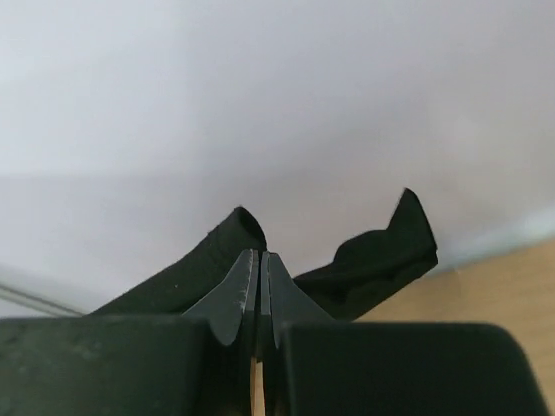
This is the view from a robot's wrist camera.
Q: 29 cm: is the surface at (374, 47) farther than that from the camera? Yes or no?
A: yes
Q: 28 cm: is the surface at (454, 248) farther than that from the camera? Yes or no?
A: yes
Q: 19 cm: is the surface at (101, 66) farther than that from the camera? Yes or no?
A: yes
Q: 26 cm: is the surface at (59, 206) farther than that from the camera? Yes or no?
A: yes
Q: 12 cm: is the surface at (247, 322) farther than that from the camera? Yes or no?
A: no
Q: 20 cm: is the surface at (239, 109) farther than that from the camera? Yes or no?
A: yes
